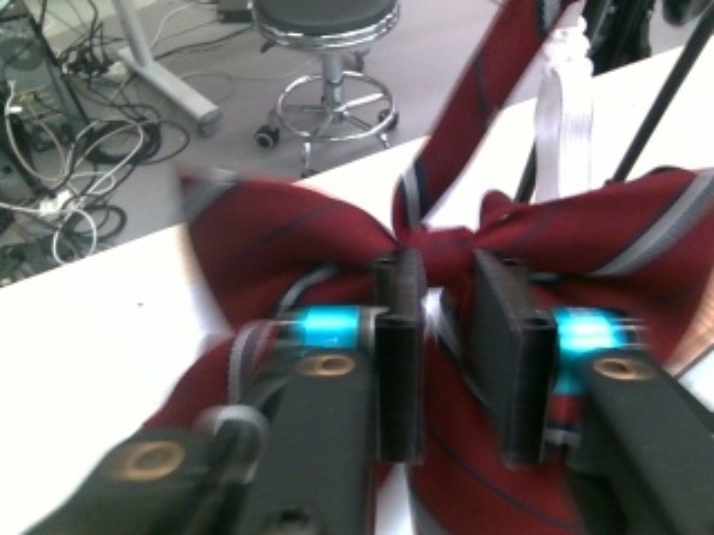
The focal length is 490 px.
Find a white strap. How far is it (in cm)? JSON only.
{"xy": [563, 105], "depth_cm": 11.7}
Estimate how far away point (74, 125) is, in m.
1.303
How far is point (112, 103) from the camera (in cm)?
145.3
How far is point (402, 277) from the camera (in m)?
0.094
